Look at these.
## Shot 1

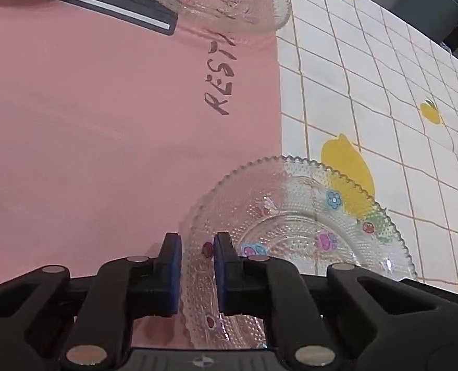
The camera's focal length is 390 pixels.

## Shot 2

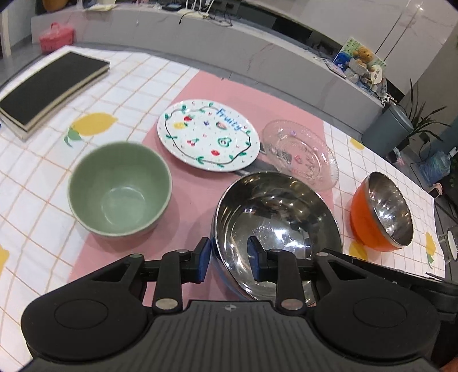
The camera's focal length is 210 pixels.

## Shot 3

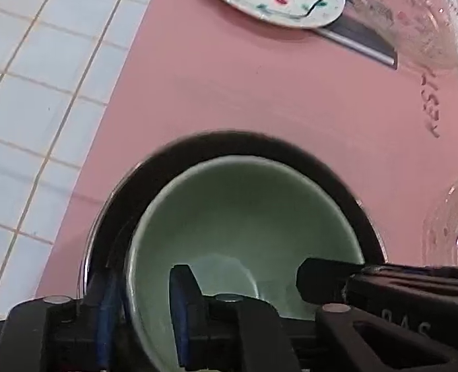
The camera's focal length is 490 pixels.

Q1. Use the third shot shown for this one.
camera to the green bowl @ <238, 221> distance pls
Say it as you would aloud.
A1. twenty centimetres

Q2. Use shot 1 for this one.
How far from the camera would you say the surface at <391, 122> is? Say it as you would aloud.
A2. thirty-one centimetres

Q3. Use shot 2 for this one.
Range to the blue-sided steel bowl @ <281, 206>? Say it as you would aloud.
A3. twenty-one centimetres

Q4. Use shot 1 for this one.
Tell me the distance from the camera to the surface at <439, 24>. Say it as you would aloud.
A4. one hundred twenty-four centimetres

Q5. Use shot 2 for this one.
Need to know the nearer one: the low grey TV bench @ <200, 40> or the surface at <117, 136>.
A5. the surface at <117, 136>

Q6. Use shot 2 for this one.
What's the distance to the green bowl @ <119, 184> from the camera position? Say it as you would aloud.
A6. twenty centimetres

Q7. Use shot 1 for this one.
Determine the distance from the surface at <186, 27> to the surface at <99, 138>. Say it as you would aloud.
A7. twelve centimetres

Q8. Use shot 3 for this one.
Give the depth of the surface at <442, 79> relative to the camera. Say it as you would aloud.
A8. forty-two centimetres

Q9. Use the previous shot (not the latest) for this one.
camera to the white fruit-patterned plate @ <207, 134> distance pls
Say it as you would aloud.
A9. twenty-nine centimetres

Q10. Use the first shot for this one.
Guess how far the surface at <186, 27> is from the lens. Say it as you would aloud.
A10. twenty-five centimetres

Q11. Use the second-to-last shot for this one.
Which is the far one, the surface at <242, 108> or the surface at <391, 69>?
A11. the surface at <391, 69>

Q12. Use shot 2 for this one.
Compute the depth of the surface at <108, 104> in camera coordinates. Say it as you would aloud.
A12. twenty-eight centimetres

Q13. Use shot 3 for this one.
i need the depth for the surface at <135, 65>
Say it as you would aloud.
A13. thirty-one centimetres

